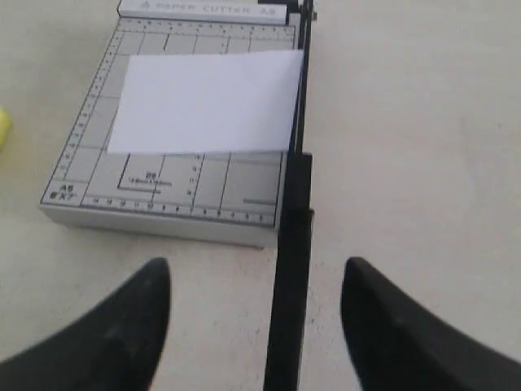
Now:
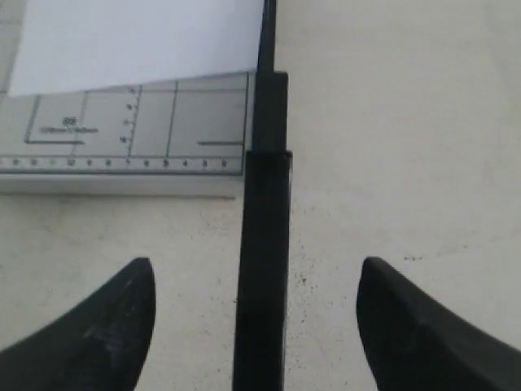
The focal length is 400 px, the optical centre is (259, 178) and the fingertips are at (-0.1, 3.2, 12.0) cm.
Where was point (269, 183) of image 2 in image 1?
[297, 229]
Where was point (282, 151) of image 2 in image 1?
[307, 209]
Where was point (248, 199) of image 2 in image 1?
[281, 244]
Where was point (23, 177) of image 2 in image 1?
[114, 213]
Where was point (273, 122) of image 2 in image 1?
[301, 188]
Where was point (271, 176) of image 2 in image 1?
[299, 224]
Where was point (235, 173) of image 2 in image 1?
[269, 225]
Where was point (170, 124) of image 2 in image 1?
[223, 184]
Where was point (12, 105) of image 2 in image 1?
[109, 160]
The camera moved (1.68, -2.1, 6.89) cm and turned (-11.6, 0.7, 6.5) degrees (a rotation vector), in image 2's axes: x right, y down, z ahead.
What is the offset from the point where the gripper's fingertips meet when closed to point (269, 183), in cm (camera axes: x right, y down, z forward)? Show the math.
Same point in image 1: (297, 229)
Lens distortion: small
With the camera's turn undone = (297, 229) rotated by (11.6, -0.7, -6.5) degrees = (293, 144)
Disparity in y = 144 − 183 = -39 px
Pixels from centre = 144 − 178 = -34 px
Depth = (focal length × move down − pixels from centre × move ahead) ÷ disparity = (400 × (-2.1) − (-34) × 6.89) ÷ (-39) = (-840 − (-234.26)) ÷ (-39) = -605.74 ÷ (-39) = 15.5 cm
Right of the camera = (x − centre x) × depth ÷ focal length = (269 − 259) × 15.5 ÷ 400 = 0.4 cm
Down from the camera = (y − centre y) × depth ÷ focal length = (183 − 178) × 15.5 ÷ 400 = 0.2 cm
Offset = (right, down, depth) − fingertips = (0.4, 0.2, 15.5) − (-0.1, 3.2, 12.0) = (0.5, -3.0, 3.5) cm
Between the fingers? no
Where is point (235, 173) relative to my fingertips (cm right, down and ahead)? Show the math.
Same point in image 1: (269, 225)
Lens distortion: small
With the camera's turn undone = (269, 225) rotated by (11.6, -0.7, -6.5) degrees = (265, 143)
Disparity in x = 265 − 235 = 30 px
Pixels from centre = 265 − 259 = 6 px
Depth = (focal length × move right − pixels from centre × move ahead) ÷ disparity = (400 × 1.68 − 6 × 6.89) ÷ 30 = (672 − 41.34) ÷ 30 = 630.66 ÷ 30 = 21.0 cm
Right of the camera = (x − centre x) × depth ÷ focal length = (235 − 259) × 21.0 ÷ 400 = -1.3 cm
Down from the camera = (y − centre y) × depth ÷ focal length = (173 − 178) × 21.0 ÷ 400 = -0.3 cm
Offset = (right, down, depth) − fingertips = (-1.3, -0.3, 21.0) − (-0.1, 3.2, 12.0) = (-1.2, -3.5, 9.0) cm
Between the fingers? no
